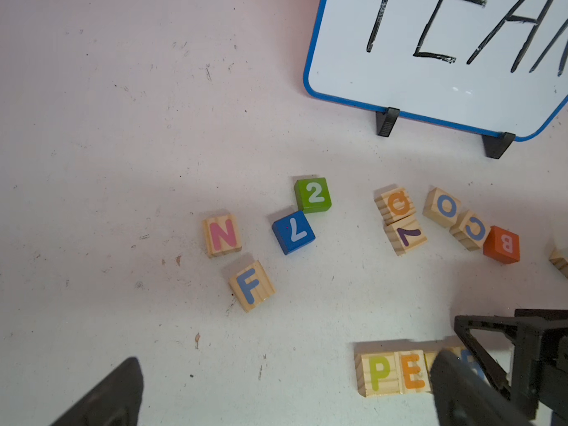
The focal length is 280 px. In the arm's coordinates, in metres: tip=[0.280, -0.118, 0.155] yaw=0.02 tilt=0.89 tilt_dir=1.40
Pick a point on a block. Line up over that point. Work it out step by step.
Block: pixel (311, 190)
Where the gripper would land: (235, 355)
Offset right in the picture ≈ 0.065 m
Offset up in the picture ≈ 0.135 m
Picture right, in the arm's axes = (cos(yaw), sin(yaw)) = (cos(0.02), sin(0.02)) = (1.000, 0.020)
Picture up, in the arm's axes = (-sin(yaw), cos(yaw)) = (-0.020, 1.000)
Move = offset right · picture right + offset up · picture up = 0.065 · (1.000, 0.020) + 0.135 · (-0.020, 1.000) = (0.062, 0.136) m
Goal = tip + move = (0.280, -0.118) + (0.062, 0.136) = (0.342, 0.018) m
Distance to move = √(0.062² + 0.136²) = 0.149 m
Lined up to begin with (within 0.02 m)? 0.149 ≥ 0.02, so no
